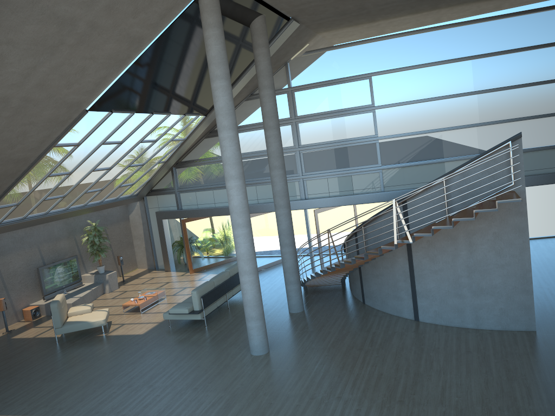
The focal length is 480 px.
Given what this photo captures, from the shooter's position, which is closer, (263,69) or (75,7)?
(75,7)

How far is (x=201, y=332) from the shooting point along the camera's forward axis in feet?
36.4

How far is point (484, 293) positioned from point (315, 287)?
5188mm

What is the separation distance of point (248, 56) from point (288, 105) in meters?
2.84

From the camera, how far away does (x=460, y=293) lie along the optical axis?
9281 mm

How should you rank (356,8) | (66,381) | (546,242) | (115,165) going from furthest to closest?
(546,242), (115,165), (356,8), (66,381)

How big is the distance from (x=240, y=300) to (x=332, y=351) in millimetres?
4521

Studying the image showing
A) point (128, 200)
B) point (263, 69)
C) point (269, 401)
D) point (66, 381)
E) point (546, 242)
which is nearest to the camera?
point (269, 401)

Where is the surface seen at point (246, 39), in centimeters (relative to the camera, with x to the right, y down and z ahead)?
(-74, -401, 1140)

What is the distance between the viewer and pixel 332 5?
1140 cm

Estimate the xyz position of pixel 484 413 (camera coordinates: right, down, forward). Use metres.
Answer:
(2.82, 2.79, 6.53)

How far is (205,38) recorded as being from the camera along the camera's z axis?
8769 mm

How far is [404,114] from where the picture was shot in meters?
14.0

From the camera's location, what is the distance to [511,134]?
13.5 m

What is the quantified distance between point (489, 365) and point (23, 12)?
872cm

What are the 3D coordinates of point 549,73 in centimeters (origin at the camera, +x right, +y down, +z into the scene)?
(742, -367, 1309)

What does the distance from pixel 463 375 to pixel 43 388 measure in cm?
765

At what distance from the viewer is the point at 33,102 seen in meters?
8.56

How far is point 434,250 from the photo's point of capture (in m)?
9.47

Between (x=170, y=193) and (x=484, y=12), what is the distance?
11794mm

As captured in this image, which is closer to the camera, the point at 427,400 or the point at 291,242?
the point at 427,400

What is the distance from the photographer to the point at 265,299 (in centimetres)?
1294

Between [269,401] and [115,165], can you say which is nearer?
[269,401]
